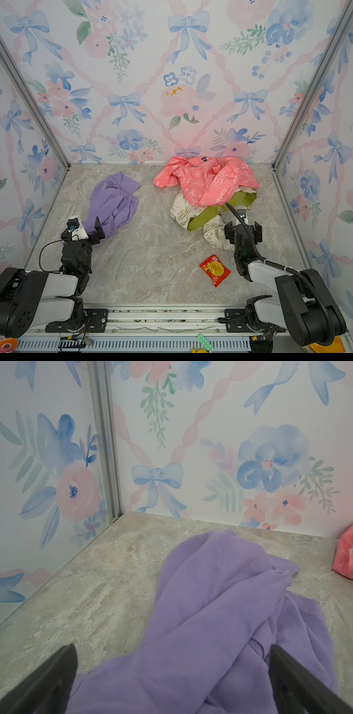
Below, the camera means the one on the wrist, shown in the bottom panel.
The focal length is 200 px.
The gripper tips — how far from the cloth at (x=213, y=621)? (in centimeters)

12.9 cm

